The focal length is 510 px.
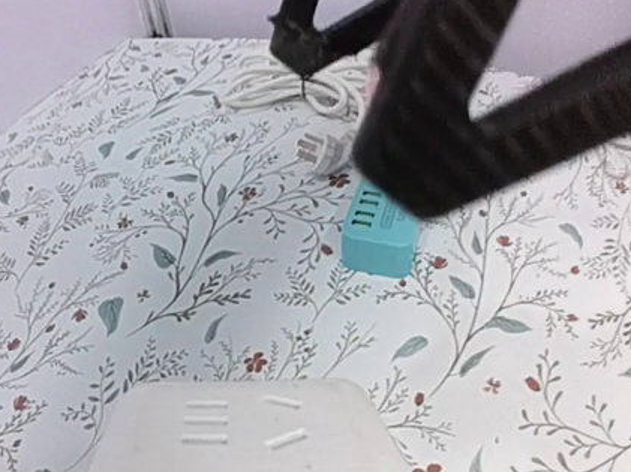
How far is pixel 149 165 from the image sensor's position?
0.461 m

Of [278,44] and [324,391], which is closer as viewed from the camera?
[324,391]

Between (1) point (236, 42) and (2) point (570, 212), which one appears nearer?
(2) point (570, 212)

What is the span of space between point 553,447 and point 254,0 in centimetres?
67.4

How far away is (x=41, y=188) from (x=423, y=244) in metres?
0.364

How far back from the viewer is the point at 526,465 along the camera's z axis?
24.1 centimetres

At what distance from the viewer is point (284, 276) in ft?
1.148

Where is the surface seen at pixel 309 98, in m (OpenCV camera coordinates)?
(-0.004, -0.142, 0.514)

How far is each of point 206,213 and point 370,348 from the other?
7.08 inches

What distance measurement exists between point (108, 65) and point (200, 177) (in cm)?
34.8

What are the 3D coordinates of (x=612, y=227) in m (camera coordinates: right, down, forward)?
(0.238, -0.011, 0.365)

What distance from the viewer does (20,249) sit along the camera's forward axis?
0.392 metres

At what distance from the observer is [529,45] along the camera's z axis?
0.578 meters

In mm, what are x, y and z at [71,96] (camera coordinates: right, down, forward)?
(-314, -188, 599)

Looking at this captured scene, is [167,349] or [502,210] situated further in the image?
[502,210]

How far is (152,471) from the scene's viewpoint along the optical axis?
68 mm

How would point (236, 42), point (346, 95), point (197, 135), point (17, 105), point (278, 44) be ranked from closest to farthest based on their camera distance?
point (278, 44)
point (197, 135)
point (346, 95)
point (17, 105)
point (236, 42)

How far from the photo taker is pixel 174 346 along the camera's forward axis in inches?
12.27

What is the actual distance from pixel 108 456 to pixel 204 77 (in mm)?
572

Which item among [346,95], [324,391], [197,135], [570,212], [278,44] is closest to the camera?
[324,391]

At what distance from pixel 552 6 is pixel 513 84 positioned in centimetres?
12.4

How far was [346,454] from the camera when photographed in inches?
3.01

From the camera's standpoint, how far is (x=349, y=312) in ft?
1.063
